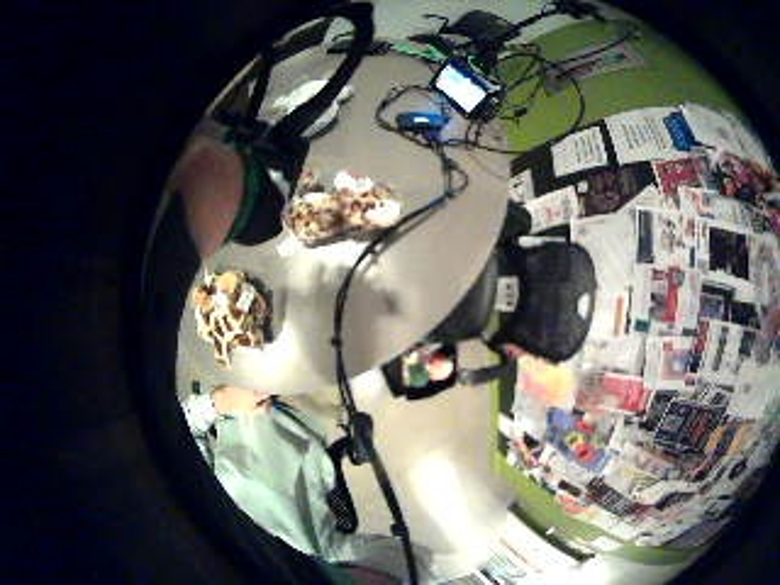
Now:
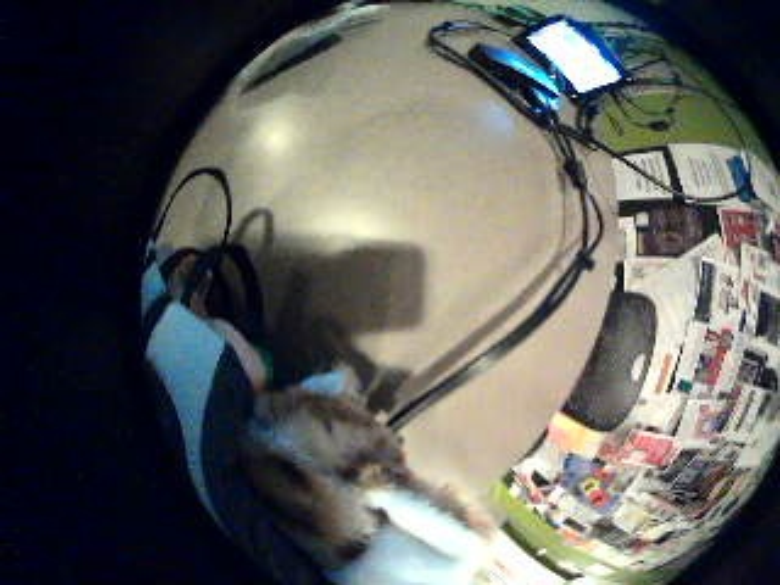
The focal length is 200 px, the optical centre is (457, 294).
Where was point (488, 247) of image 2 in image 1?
[398, 196]
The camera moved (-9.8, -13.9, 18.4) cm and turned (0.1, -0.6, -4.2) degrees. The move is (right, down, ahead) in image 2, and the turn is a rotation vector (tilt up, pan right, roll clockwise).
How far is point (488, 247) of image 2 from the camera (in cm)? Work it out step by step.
Match in image 1: (398, 196)
Lens distortion: too large to triangulate
Depth by eye ≈ 10.9 cm
